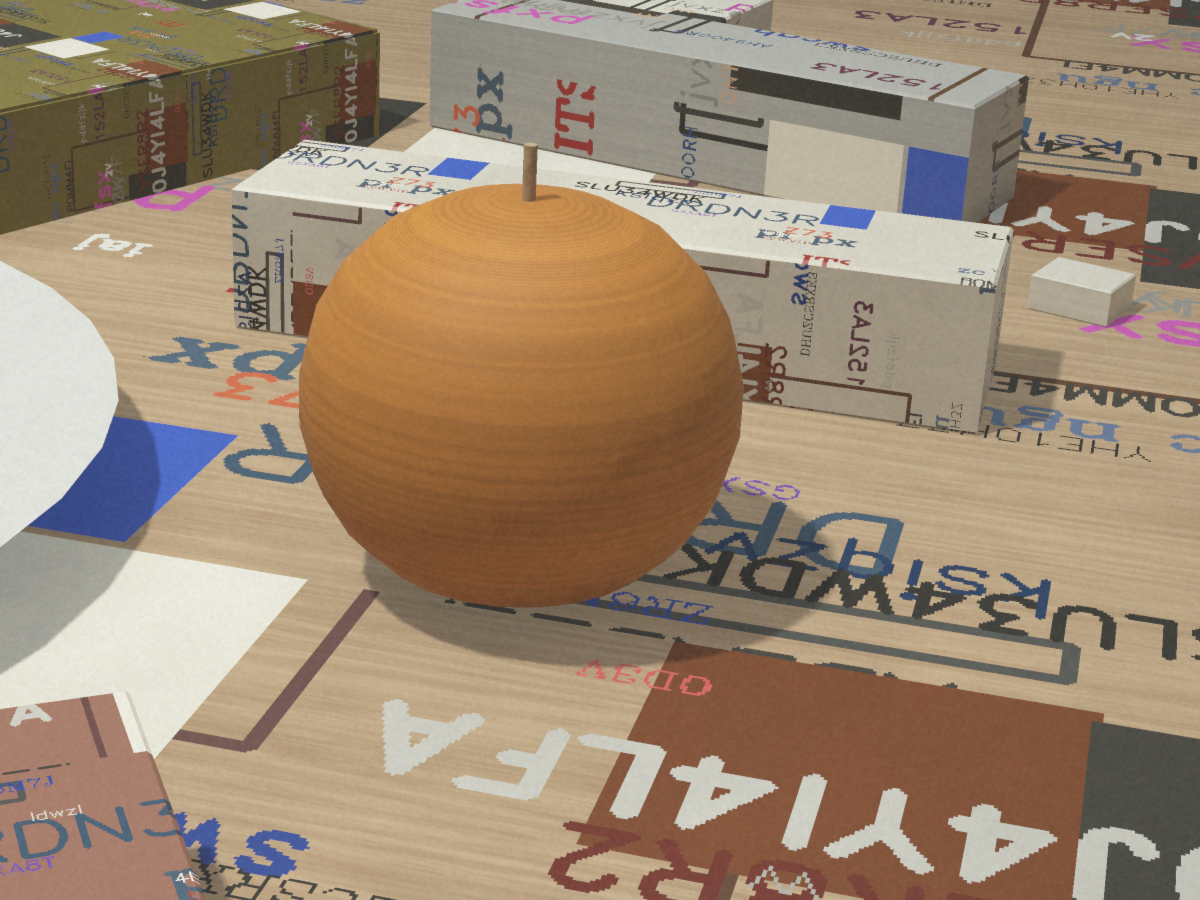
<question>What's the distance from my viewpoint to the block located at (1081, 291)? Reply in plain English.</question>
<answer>The block located at (1081, 291) is at a depth of 57 centimeters.</answer>
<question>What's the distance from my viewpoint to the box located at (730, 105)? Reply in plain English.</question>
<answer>The box located at (730, 105) is at a depth of 66 centimeters.</answer>
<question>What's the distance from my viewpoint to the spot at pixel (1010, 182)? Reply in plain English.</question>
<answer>The spot at pixel (1010, 182) is at a depth of 66 centimeters.</answer>
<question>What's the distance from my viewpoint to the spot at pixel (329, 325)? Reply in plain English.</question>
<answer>The spot at pixel (329, 325) is at a depth of 39 centimeters.</answer>
